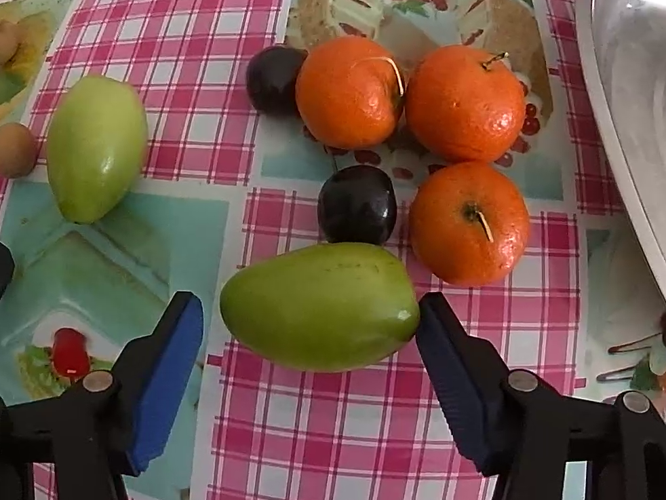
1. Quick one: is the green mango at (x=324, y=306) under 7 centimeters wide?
Yep
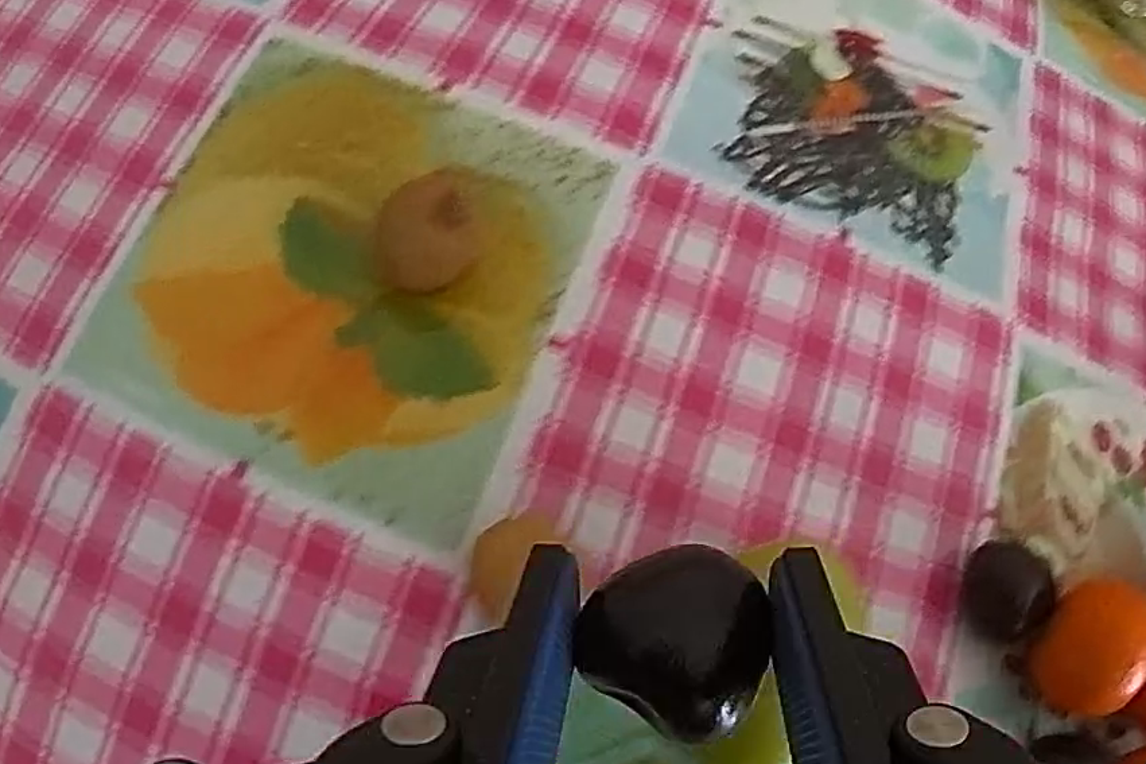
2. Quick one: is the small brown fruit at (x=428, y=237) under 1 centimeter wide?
Nope
